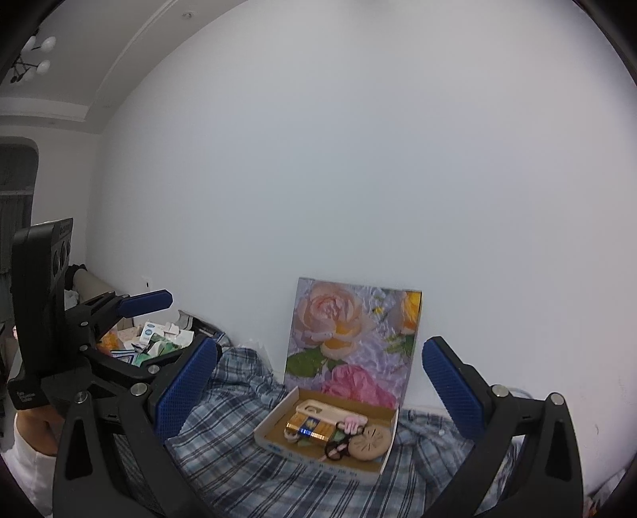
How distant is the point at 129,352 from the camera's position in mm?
543

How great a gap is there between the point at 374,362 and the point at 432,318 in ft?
0.524

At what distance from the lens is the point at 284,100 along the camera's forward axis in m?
0.620

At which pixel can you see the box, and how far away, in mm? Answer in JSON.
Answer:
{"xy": [274, 426], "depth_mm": 429}

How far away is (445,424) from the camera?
38.0 centimetres

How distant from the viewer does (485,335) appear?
17.30 inches

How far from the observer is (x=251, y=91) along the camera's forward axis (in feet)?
2.210

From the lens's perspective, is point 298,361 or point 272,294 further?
point 272,294

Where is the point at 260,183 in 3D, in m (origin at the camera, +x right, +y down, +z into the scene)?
(-0.169, -0.242, 0.666)

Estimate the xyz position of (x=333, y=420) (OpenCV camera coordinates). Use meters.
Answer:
(0.029, 0.306, 0.420)

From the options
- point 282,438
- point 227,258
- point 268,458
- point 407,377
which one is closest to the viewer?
point 268,458

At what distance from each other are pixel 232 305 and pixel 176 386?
2.318 feet

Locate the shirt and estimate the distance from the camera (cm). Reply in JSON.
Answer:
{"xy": [239, 398], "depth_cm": 48.7}

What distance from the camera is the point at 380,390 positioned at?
473mm

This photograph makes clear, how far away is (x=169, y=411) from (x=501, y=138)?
671 millimetres

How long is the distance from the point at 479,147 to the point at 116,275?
6.346 feet

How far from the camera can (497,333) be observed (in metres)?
0.426

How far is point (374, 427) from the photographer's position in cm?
38.3

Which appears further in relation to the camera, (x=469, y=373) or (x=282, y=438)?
(x=282, y=438)
